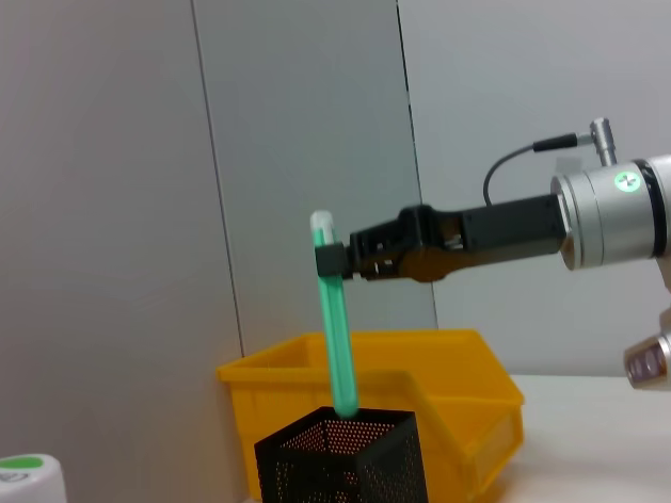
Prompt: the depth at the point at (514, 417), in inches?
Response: 21.2 in

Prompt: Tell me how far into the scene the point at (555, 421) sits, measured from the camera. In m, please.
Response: 0.663 m

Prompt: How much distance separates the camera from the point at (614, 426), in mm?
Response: 627 mm

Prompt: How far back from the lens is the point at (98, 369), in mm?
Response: 463 mm

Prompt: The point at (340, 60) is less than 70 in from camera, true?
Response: yep

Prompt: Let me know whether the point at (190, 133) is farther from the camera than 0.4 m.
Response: yep

